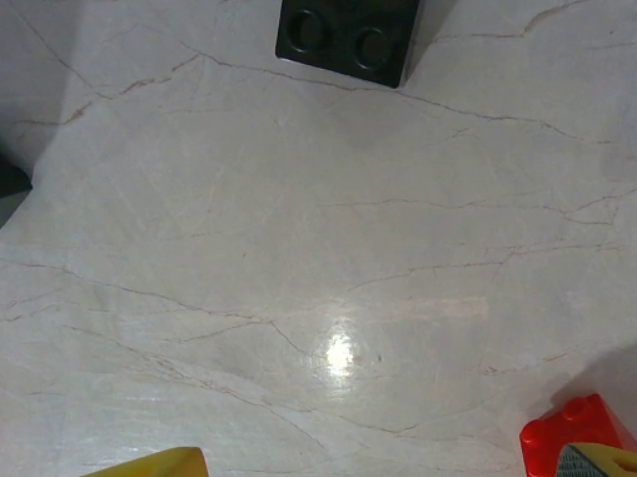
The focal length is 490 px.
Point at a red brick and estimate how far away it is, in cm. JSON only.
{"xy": [545, 451], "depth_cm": 15.8}
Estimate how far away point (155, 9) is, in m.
0.137
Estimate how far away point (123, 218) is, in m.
0.164
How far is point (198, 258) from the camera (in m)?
0.166
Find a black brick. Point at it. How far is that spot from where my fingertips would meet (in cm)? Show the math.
Where the fingertips would meet: pixel (382, 472), depth ~ 9.3 cm
Black brick: pixel (351, 28), depth ~ 11.3 cm
Ahead = object depth - fingertip depth = 11.3 - 9.3 = 2.0 cm
Right of the fingertips ~ -0.7 cm
Down from the fingertips ~ -9.5 cm
Straight-line distance = sqrt(ahead**2 + right**2 + down**2) = sqrt(2.0**2 + (-0.7)**2 + (-9.5)**2) = 9.7 cm
